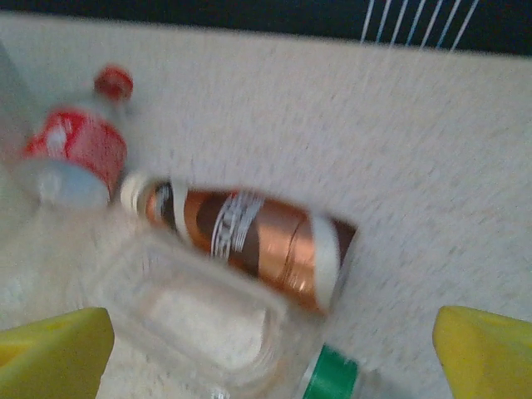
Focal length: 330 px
Query: Tap the red-labelled bottle near [76, 153] on its left side, camera view. Does the red-labelled bottle near [76, 153] end up farther or closer, relative to the brown bottle near [250, 233]?
Result: Closer
Query: Looking from the camera, where would a wedge on the red-labelled bottle near [76, 153] stop it from drifting sideways into the brown bottle near [250, 233], left or right?
Result: Right
